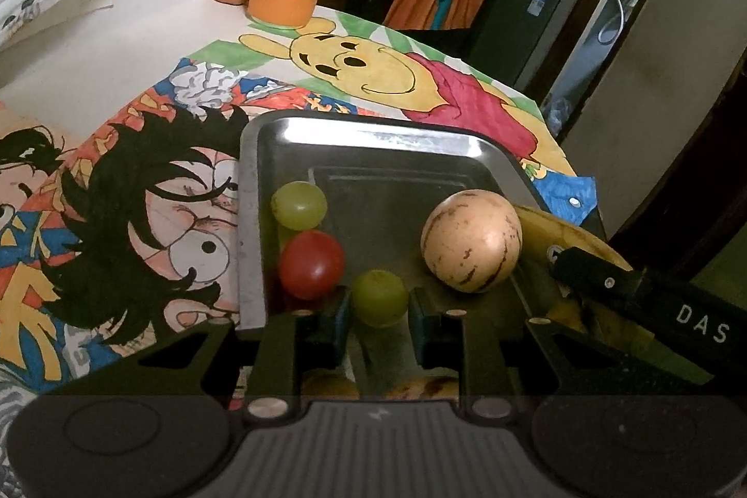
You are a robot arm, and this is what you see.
Query: Compare the depth of the metal tray at (383, 173) and the reddish fruit at (312, 262); which is closer to the camera?
Result: The reddish fruit
Query: I want to know how far the small green round fruit at (377, 292) is from the camera.
Result: 148mm
Query: How far should the jaws open to grab the tan round fruit at (472, 236)?
Result: 53mm
